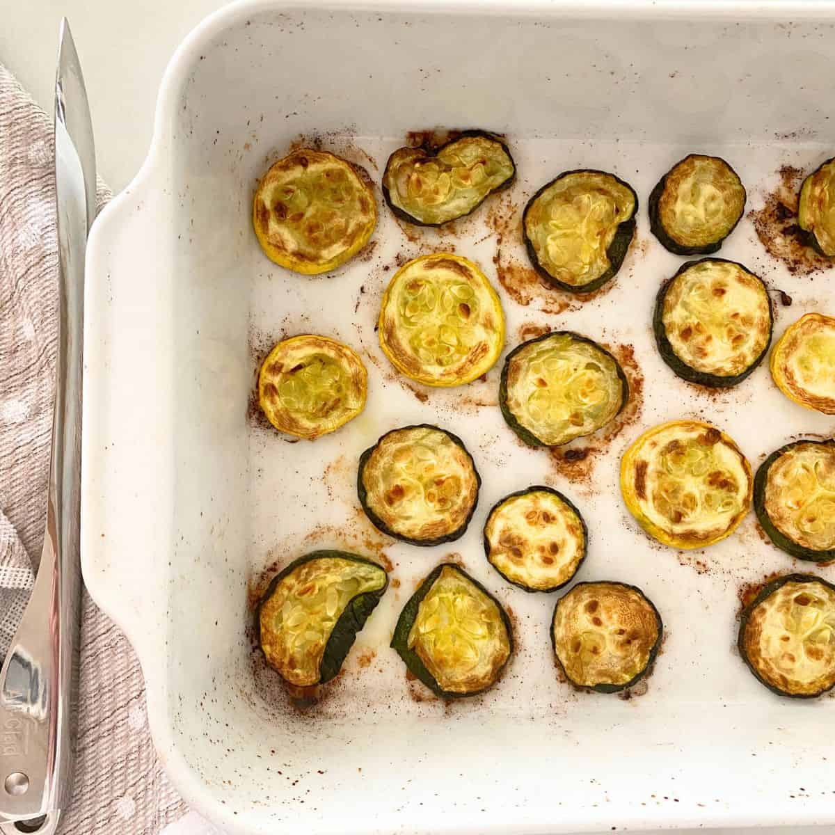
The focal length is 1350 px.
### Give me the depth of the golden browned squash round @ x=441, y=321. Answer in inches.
19 in

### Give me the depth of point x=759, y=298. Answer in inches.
19 in

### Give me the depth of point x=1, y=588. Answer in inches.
18 in

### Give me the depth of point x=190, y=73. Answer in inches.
16 in

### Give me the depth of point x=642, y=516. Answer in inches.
19 in

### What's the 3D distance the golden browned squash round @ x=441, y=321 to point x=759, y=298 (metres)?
0.11 m

